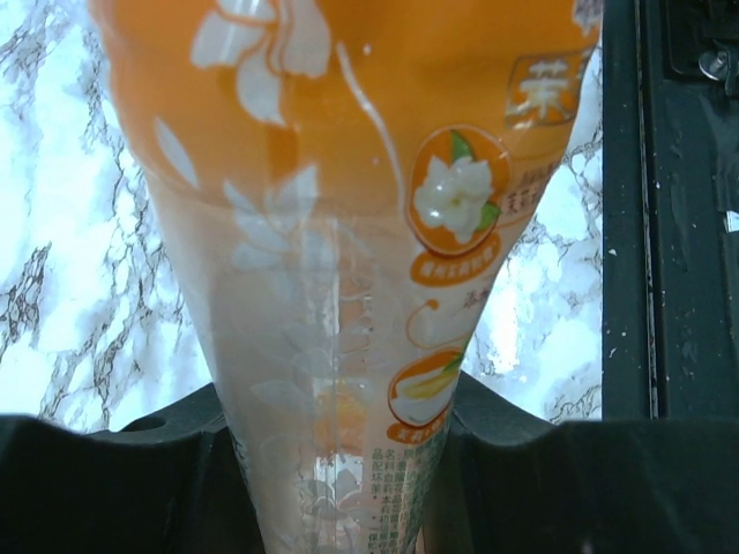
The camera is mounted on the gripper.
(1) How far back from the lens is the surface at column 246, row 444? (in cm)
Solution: 6.9
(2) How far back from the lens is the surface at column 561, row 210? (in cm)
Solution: 31.5
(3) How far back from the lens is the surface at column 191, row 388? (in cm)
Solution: 27.8
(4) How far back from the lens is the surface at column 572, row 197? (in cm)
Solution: 31.8
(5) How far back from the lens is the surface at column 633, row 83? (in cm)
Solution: 35.8
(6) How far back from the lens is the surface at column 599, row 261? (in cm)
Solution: 30.2
